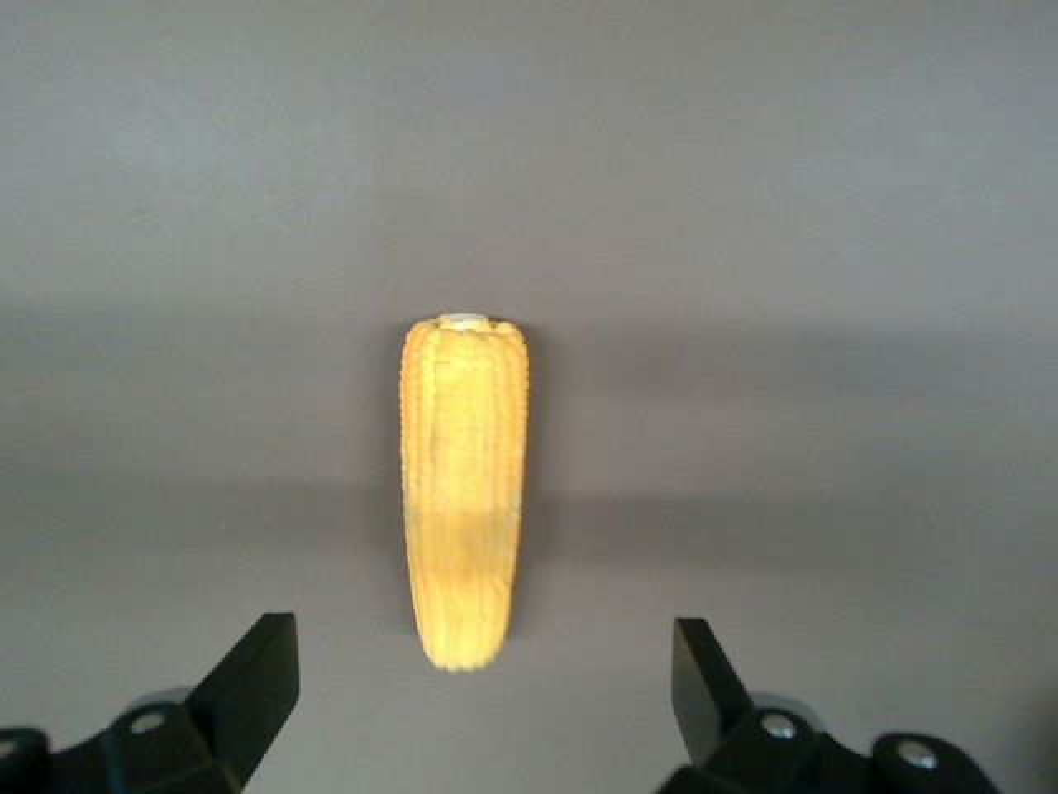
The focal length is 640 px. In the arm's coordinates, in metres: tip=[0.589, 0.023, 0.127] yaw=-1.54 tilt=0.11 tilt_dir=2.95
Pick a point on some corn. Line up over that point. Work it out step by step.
Corn: pixel (467, 488)
Going straight down, the gripper lands at: (509, 495)
Gap right in the image ≈ -0.017 m
Gap up in the image ≈ 0.006 m
Image right, in the arm's axes = (cos(yaw), sin(yaw)) = (cos(-1.54), sin(-1.54)) = (0.031, -1.000)
Image up, in the arm's axes = (-sin(yaw), cos(yaw)) = (1.000, 0.031)
Move = gap right × image right + gap up × image up = -0.017 × (0.031, -1.000) + 0.006 × (1.000, 0.031) = (0.005, 0.017) m
New position = tip + move = (0.589, 0.023) + (0.005, 0.017) = (0.594, 0.040) m
Distance to move = √(0.005² + 0.017²) = 0.018 m
Lined up before the move (within 0.02 m)? 0.018 < 0.02, so yes
